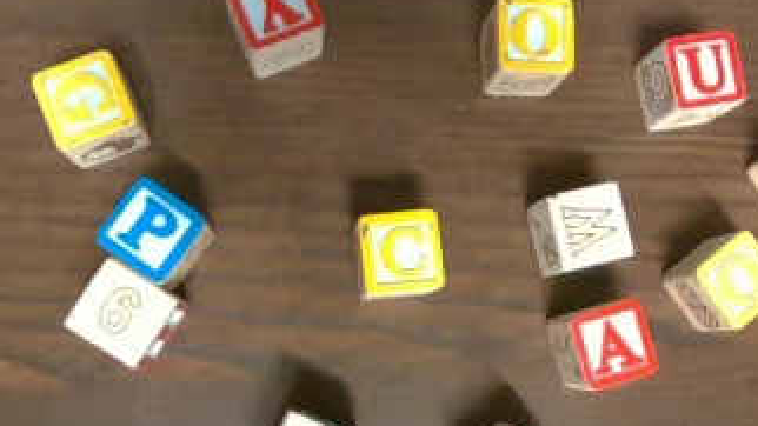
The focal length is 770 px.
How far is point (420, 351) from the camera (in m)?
0.32
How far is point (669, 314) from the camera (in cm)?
32.8
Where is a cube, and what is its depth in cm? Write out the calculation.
Pixel: (81, 90)
Opposite edges: (70, 62), (109, 158)
Apparent size = √((109 − 70)² + (158 − 62)²) = 104 px
Physical size ≈ 3.6 cm
Depth = focal length × physical size / apparent size = 770 × 3.6 / 104 = 26.7 cm
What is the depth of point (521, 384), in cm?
32.0
